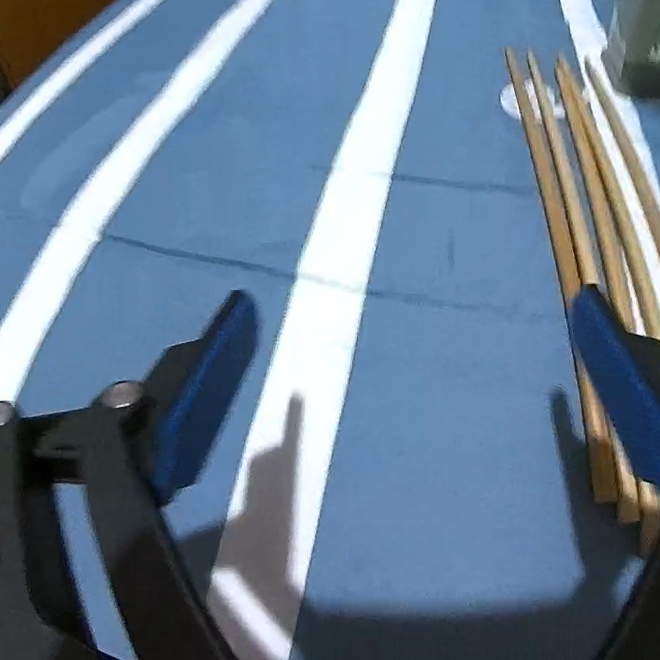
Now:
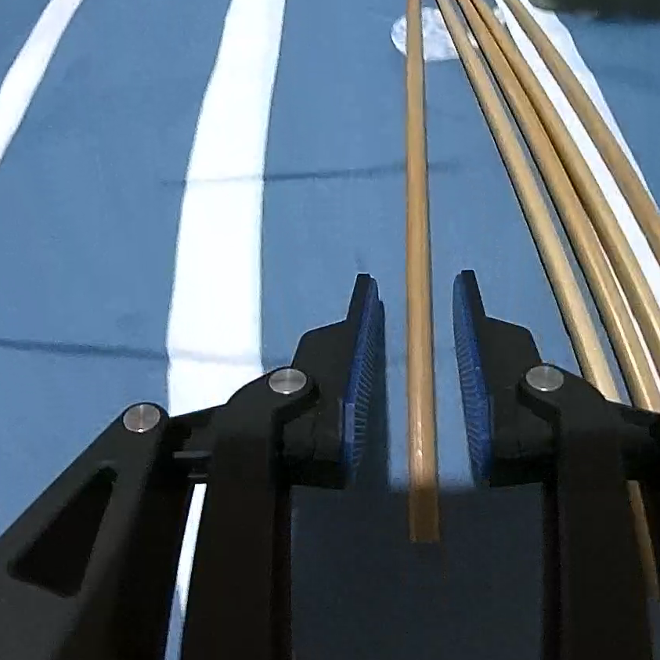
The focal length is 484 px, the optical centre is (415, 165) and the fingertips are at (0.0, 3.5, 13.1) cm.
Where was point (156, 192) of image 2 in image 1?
[304, 171]
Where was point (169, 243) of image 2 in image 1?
[310, 205]
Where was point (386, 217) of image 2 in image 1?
[476, 216]
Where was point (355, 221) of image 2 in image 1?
[454, 215]
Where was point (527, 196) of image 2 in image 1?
[578, 221]
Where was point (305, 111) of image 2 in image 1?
[429, 139]
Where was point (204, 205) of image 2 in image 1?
[343, 185]
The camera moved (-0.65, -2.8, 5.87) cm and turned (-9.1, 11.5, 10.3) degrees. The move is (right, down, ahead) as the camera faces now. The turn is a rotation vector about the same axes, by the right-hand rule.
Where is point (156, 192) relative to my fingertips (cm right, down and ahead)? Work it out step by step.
Match in image 1: (304, 171)
Lens distortion: large, but it mostly cancels out here
Corrected for the turn = (304, 171) rotated by (9.1, -11.5, -10.3) degrees = (190, 122)
Parallax in y = 122 - 192 = -70 px
Pixels from centre = 122 - 165 = -43 px
Depth = (focal length * move down - pixels from centre * move ahead) / parallax = (484 * (-2.8) - (-43) * 5.87) / (-70) = (-1355.2 - (-252.41)) / (-70) = -1102.79 / (-70) = 15.8 cm
Right of the camera ≈ -9.4 cm
Down from the camera ≈ 1.0 cm
Offset = (right, down, depth) - fingertips = (-9.4, 1.0, 15.8) - (0.0, 3.5, 13.1) = (-9.4, -2.5, 2.7) cm
Between the fingers? no
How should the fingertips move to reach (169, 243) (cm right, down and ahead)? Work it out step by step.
Match in image 1: (310, 205)
Lens distortion: too large to triangulate
Estimated depth ≈ 13.9 cm
Right of the camera ≈ -7.9 cm
Down from the camera ≈ 2.5 cm
Offset = (right, down, depth) - fingertips = (-7.9, 2.5, 13.9) - (0.0, 3.5, 13.1) = (-7.9, -1.0, 0.8) cm
Between the fingers? no
